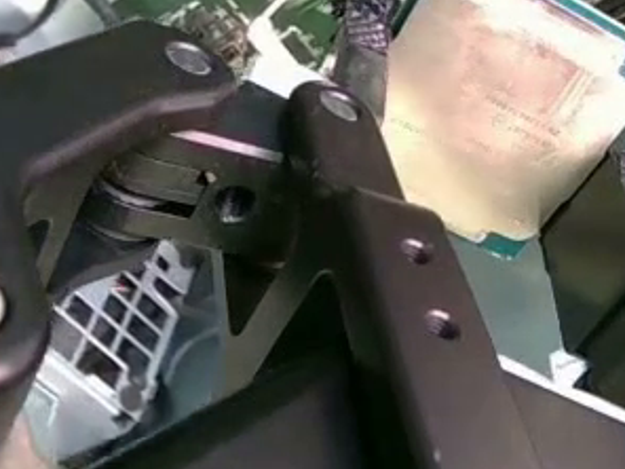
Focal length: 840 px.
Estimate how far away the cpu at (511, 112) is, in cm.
14.9
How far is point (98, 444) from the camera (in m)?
0.33
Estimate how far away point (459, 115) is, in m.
0.14
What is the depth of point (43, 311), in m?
0.06
